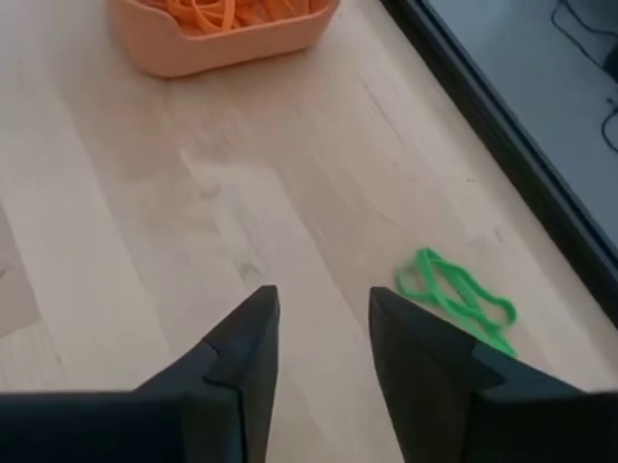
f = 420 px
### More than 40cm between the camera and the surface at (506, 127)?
no

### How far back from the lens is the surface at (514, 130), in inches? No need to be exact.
Its depth is about 12in.

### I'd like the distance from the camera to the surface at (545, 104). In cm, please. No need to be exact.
Maybe 169cm.

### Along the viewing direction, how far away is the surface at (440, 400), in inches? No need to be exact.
It's 3in away.

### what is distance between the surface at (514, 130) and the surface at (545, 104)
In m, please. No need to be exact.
Somewhere around 1.66m.

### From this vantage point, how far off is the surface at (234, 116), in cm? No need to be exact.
I'd say 26cm.

